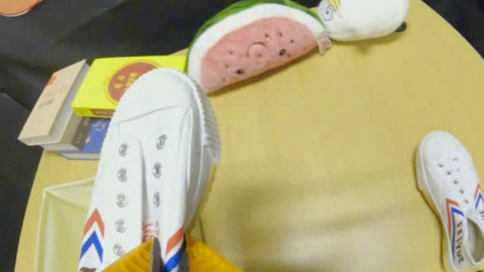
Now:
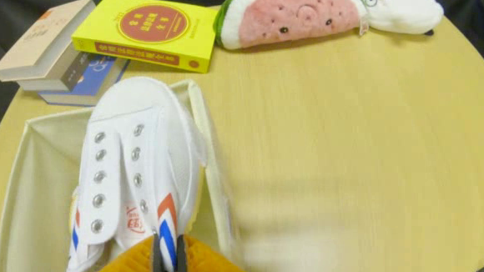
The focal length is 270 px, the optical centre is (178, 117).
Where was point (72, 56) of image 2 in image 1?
[77, 121]
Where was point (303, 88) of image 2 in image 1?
[264, 124]
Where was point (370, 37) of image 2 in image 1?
[334, 51]
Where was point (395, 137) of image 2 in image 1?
[352, 162]
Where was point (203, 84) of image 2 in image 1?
hidden
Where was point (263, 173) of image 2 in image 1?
[225, 207]
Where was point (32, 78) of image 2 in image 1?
[50, 143]
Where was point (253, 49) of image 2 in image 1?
[219, 92]
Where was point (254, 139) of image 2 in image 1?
[219, 179]
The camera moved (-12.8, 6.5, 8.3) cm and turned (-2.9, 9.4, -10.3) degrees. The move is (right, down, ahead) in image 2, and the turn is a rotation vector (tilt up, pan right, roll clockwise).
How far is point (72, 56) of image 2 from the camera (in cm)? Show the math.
In image 1: (77, 121)
Lens distortion: too large to triangulate
Estimated depth ≈ 49.3 cm
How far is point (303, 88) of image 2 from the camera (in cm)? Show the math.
In image 1: (264, 124)
Lens distortion: too large to triangulate
Estimated depth ≈ 40.0 cm
